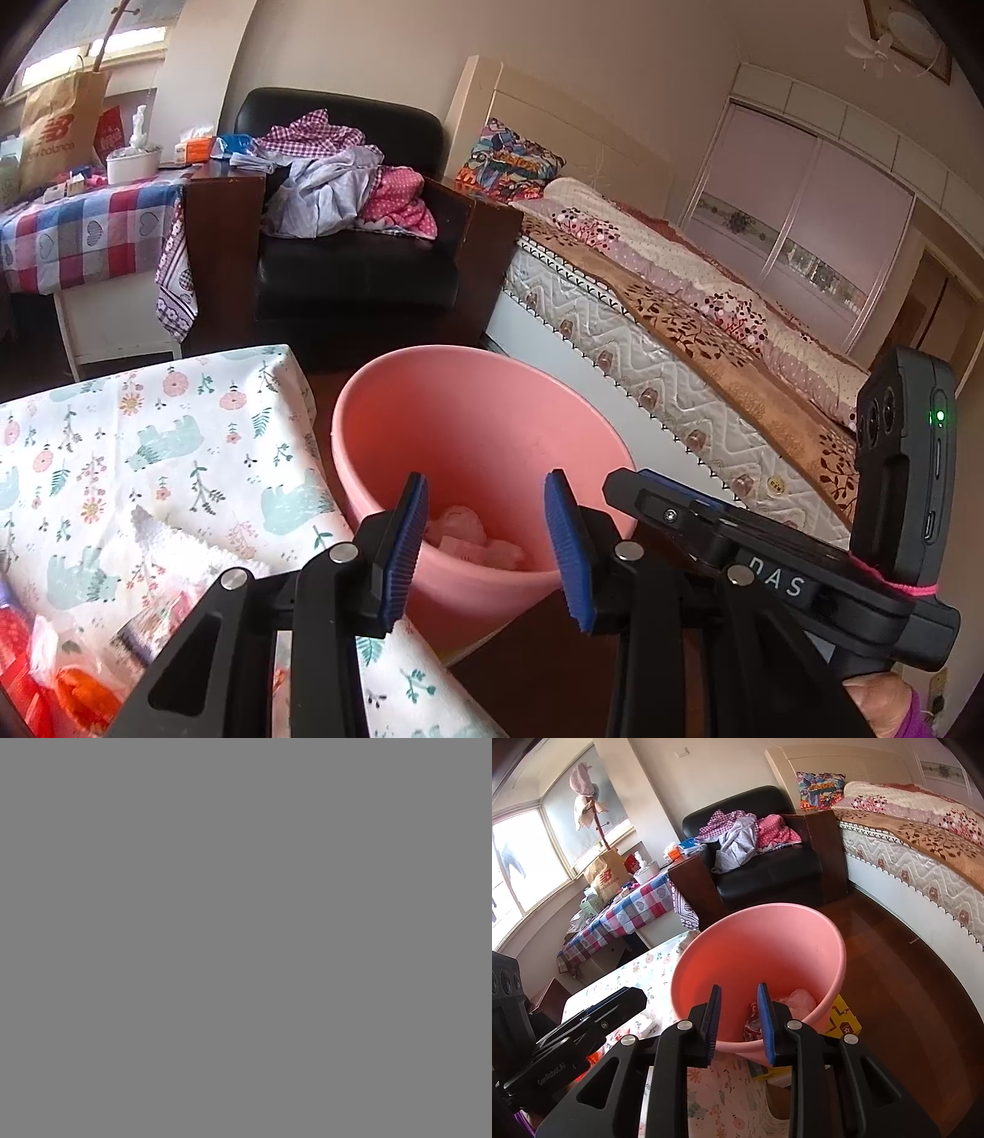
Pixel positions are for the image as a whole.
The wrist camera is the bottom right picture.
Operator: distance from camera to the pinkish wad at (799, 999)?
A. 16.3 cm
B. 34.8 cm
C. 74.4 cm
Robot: B
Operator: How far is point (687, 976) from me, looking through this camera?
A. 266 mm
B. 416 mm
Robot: A
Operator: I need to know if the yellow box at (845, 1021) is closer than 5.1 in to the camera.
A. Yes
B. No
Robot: B
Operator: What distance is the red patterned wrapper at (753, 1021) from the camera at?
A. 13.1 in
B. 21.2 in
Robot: A
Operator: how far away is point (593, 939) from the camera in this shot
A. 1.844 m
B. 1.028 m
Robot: B
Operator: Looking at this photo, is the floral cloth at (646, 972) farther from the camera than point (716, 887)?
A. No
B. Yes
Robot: A
